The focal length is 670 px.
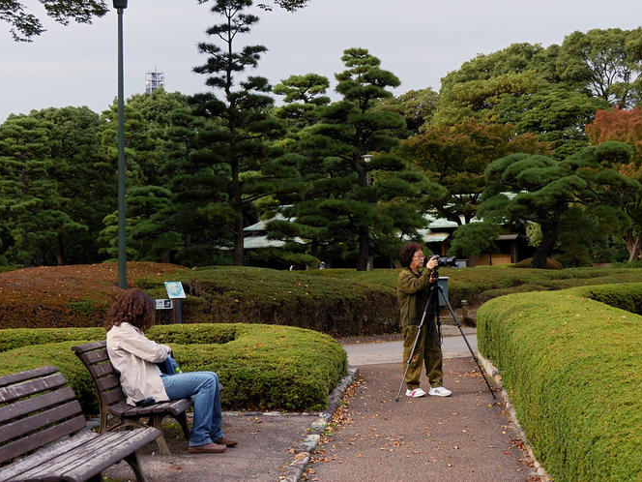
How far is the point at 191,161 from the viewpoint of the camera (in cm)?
2142

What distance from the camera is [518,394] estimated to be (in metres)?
6.04

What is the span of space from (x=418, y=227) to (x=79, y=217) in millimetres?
18961

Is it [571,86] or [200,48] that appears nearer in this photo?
[200,48]

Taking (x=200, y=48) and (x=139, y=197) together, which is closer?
(x=200, y=48)

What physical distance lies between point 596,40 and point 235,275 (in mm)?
37879

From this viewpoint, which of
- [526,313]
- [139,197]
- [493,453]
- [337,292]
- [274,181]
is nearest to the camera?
[493,453]

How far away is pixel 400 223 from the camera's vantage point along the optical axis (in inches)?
891

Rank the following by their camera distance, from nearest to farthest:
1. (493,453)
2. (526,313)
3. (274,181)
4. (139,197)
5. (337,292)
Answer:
(493,453)
(526,313)
(337,292)
(274,181)
(139,197)

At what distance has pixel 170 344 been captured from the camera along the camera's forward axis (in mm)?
8374

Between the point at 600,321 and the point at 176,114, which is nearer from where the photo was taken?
the point at 600,321

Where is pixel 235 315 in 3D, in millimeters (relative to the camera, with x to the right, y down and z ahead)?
(-1711, 1479, 13396)

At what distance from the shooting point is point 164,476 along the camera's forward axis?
474cm

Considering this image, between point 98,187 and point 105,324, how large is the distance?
102 feet

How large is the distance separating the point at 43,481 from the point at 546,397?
3126mm

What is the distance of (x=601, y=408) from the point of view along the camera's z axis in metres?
3.42

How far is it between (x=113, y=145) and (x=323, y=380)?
27.6m

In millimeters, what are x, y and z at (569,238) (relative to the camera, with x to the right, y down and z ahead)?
(9202, -90, 24614)

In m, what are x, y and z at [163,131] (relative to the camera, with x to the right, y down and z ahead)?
(-6.93, -4.84, 29.57)

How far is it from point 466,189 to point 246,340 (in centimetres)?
2192

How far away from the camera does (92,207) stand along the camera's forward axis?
33.8 metres

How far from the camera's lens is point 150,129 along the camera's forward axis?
30671 mm

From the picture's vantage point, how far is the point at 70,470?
11.4 feet
